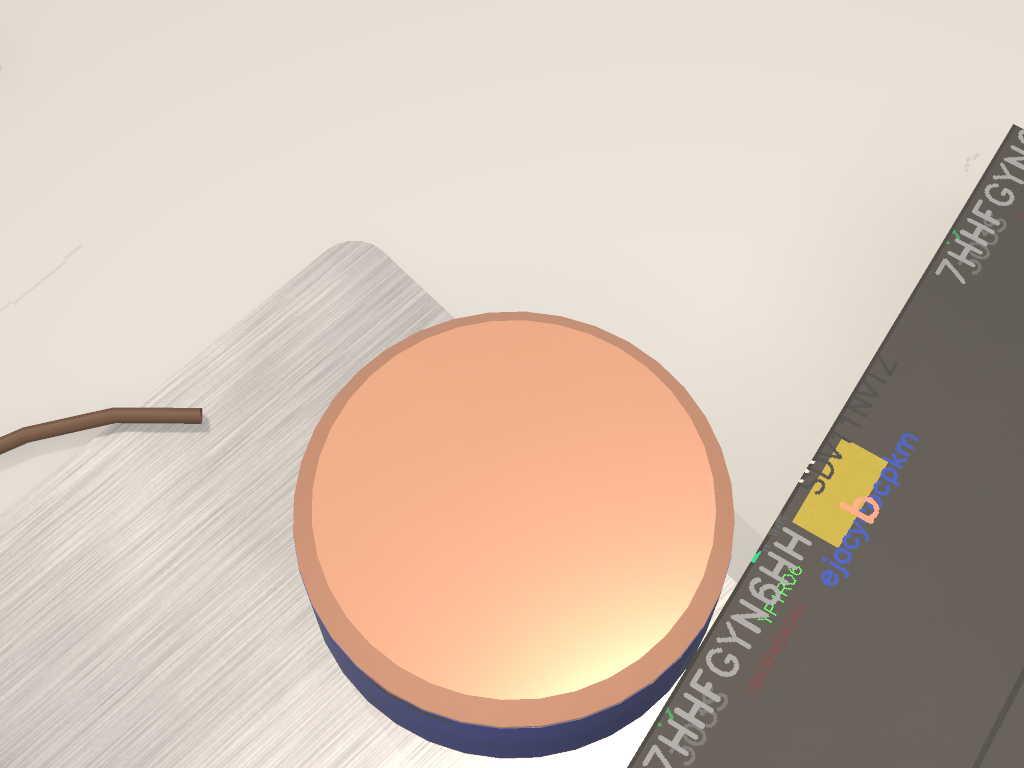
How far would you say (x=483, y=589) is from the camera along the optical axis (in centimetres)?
31.2

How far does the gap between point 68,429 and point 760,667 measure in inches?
6.14

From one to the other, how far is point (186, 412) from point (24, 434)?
0.04 metres

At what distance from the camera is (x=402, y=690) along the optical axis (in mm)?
307

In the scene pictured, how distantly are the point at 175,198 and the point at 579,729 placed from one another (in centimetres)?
15.9

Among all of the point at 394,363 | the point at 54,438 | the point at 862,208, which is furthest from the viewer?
the point at 862,208

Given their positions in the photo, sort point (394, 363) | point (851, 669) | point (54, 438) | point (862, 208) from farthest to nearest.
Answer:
point (862, 208), point (54, 438), point (394, 363), point (851, 669)

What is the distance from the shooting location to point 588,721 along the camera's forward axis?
31.1 centimetres

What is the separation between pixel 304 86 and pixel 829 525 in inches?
6.63

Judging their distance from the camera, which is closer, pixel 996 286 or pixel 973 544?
pixel 973 544

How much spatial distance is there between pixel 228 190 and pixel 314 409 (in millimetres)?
61

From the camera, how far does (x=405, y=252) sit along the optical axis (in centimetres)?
38.3

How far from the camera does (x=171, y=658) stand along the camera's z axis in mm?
342

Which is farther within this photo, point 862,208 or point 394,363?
point 862,208

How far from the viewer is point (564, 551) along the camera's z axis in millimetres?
315

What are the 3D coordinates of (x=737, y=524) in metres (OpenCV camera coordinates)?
(0.048, 0.030, 0.356)

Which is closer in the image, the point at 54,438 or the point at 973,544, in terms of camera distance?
the point at 973,544

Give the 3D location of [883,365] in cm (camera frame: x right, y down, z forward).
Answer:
(7.4, -0.4, 33.5)

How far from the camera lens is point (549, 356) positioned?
0.33 metres

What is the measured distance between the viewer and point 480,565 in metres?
0.31

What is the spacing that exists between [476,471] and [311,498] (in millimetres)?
32

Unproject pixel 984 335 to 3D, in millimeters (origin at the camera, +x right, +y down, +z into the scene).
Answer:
(95, -10, 338)

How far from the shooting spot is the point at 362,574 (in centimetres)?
31.3
